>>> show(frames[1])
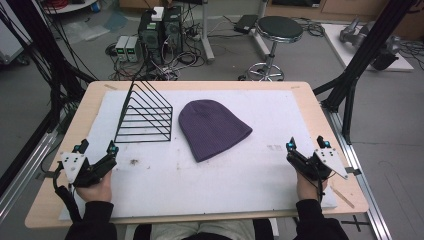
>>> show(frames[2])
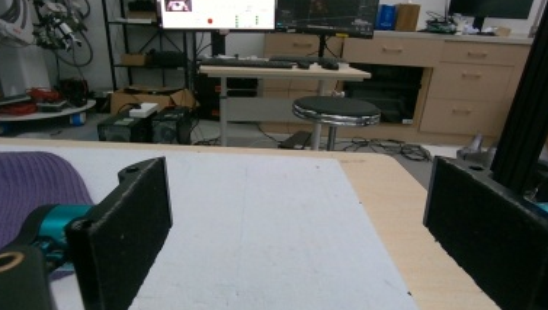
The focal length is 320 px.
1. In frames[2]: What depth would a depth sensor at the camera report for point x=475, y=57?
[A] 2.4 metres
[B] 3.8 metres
A
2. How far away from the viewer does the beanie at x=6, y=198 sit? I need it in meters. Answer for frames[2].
0.3 metres
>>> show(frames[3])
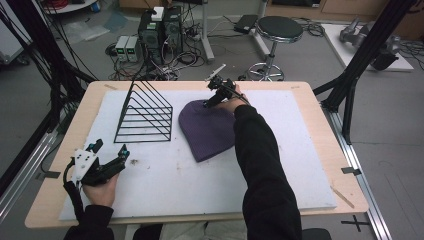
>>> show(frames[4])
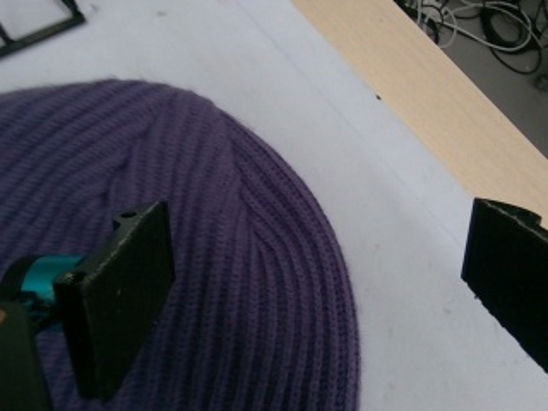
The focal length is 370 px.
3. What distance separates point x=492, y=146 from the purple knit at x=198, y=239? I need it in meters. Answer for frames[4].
0.2 metres
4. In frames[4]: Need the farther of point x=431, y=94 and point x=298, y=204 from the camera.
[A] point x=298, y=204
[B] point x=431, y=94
B
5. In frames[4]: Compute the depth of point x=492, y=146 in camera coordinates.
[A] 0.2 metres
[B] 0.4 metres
A
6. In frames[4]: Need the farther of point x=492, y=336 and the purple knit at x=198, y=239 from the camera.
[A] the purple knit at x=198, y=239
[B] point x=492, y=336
B
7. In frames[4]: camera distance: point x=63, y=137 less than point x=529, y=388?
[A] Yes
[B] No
A
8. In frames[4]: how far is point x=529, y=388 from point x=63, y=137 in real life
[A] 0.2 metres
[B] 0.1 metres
A
